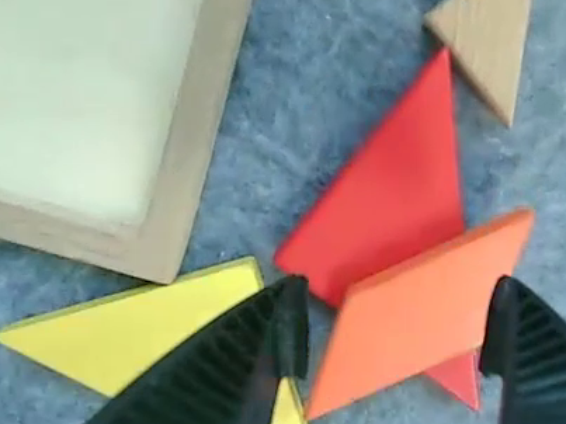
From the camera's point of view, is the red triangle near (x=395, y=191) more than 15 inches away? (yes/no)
no
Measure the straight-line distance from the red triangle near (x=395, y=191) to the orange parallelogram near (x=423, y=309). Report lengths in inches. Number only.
1.2
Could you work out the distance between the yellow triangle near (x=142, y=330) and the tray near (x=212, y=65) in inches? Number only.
2.8
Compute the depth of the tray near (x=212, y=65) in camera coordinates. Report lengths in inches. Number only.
6.0
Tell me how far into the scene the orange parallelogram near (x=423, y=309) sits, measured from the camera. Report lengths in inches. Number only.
6.1
